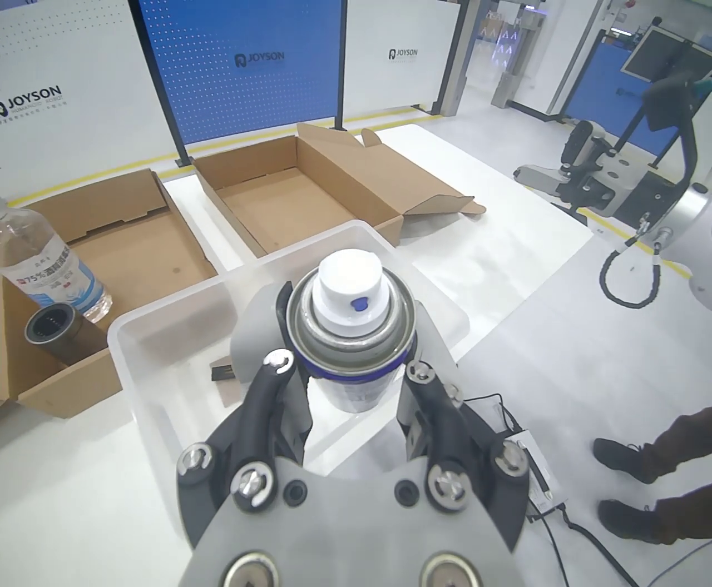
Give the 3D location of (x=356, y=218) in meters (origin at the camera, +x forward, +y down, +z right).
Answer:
(0.501, -0.162, 0.012)

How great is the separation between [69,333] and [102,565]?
0.707 ft

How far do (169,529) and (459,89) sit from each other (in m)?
3.983

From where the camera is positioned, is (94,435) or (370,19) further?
(370,19)

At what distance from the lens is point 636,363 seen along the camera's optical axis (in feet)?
4.065

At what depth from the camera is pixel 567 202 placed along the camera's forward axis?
28.2 cm

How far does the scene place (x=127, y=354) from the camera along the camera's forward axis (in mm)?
221

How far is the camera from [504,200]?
0.603 meters

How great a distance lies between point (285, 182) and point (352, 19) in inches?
99.02

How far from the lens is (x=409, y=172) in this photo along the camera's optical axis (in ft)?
2.013

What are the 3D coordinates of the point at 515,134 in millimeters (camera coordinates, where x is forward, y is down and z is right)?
(2974, -1984, 1921)

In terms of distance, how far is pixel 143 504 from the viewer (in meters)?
0.231

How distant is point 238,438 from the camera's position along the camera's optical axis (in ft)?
0.240

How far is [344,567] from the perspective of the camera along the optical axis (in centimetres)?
4.8

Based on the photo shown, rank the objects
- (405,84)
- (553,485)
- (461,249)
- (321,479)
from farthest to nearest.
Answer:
(405,84) → (553,485) → (461,249) → (321,479)

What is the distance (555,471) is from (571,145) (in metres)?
1.114

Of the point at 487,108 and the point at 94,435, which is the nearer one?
the point at 94,435

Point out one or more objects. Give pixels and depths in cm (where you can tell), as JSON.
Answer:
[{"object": "blue panel", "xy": [260, 56], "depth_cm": 186.0}, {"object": "white panel", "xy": [33, 101]}, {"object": "clear bottle", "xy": [51, 268]}, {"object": "cardboard box", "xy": [133, 244], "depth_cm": 40.8}]
